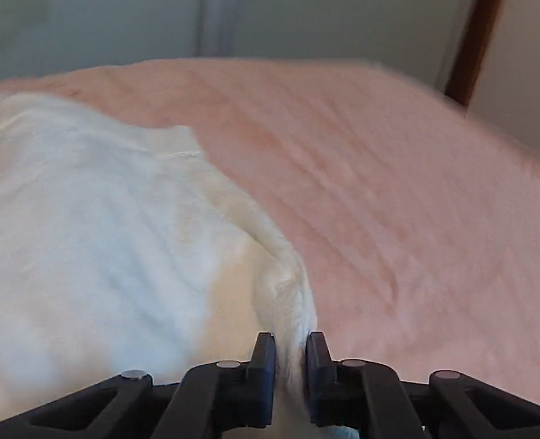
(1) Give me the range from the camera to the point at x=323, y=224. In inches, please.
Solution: 10.6
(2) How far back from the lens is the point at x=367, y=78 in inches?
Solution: 20.9
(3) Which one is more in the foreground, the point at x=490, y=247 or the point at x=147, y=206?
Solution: point at x=147, y=206
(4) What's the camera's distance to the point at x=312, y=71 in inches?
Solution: 20.1
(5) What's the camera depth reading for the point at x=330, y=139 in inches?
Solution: 14.4
